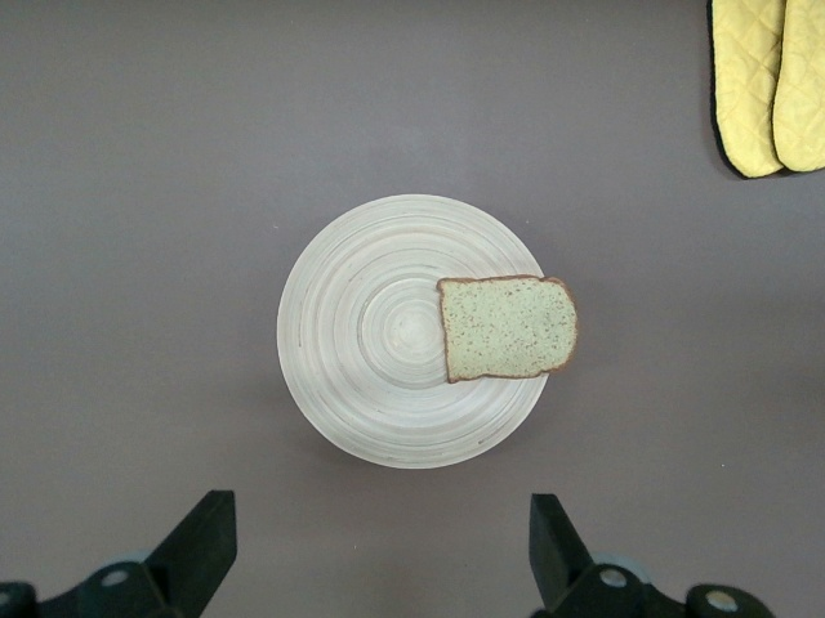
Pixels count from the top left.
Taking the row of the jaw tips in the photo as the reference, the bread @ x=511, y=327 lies above it.
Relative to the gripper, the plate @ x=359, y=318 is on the left.
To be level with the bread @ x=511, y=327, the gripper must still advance 368 millimetres.
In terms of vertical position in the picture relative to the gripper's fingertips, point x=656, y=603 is further down.
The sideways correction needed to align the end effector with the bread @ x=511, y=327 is 110 millimetres right.
